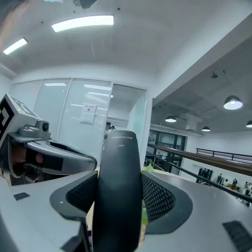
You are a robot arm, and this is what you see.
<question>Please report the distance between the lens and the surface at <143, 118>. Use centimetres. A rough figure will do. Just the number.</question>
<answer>199</answer>
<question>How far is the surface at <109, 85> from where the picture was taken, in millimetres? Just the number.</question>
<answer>1926</answer>
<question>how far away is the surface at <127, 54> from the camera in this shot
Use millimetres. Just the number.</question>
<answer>1988</answer>
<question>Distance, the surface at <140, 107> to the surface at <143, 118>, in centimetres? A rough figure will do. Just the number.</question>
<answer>44</answer>
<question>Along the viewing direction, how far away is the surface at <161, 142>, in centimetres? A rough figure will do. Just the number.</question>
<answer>501</answer>
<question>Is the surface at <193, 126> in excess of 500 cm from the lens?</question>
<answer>No</answer>
